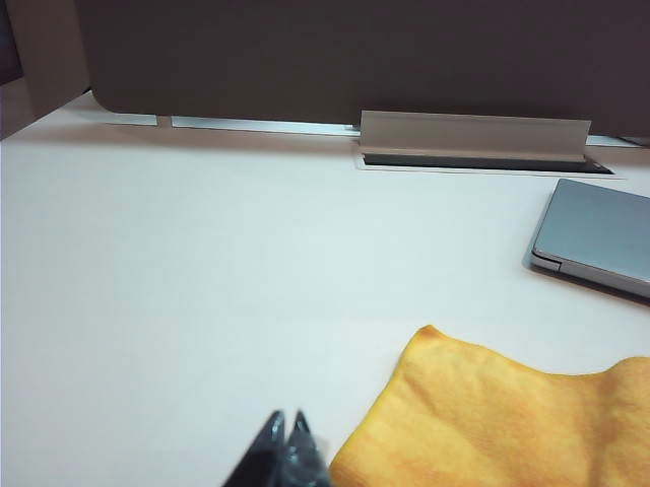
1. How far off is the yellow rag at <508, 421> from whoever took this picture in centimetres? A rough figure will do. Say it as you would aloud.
twenty-seven centimetres
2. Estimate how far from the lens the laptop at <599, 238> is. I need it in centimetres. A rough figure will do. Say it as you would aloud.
forty-six centimetres
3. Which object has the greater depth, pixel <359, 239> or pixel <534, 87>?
pixel <534, 87>
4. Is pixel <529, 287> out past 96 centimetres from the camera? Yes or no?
no
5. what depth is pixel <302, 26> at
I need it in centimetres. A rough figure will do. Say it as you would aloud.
sixty-seven centimetres
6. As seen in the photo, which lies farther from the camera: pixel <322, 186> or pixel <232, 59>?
pixel <232, 59>
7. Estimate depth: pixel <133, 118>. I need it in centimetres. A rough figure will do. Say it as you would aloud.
seventy-nine centimetres
